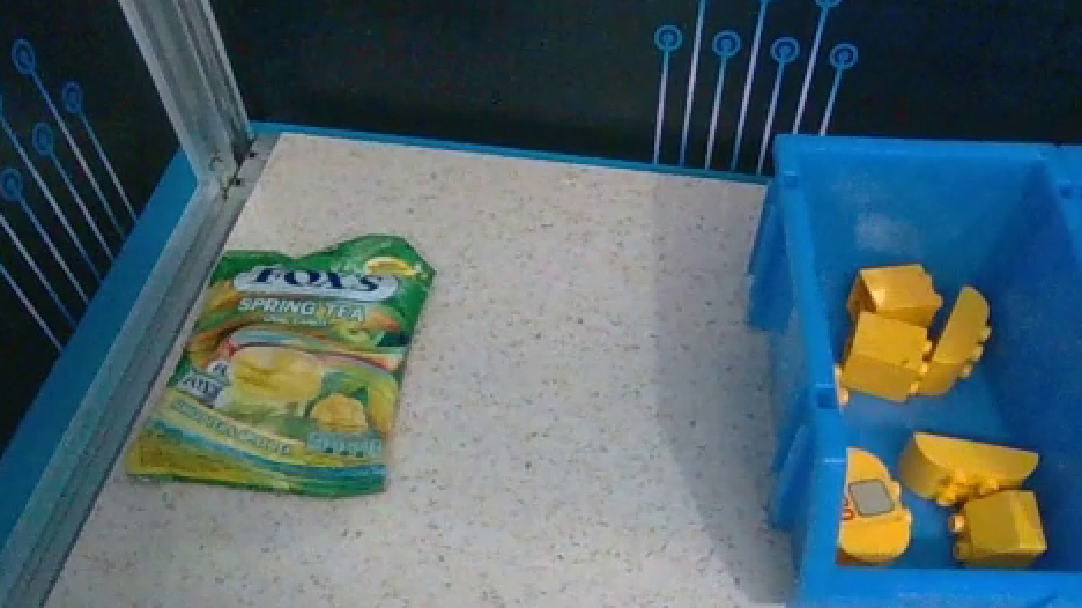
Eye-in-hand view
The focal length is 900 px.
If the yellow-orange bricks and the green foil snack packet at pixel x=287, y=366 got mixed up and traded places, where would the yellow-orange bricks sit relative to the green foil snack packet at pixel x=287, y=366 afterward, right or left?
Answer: left
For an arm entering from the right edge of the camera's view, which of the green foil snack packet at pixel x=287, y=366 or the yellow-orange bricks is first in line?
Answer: the yellow-orange bricks
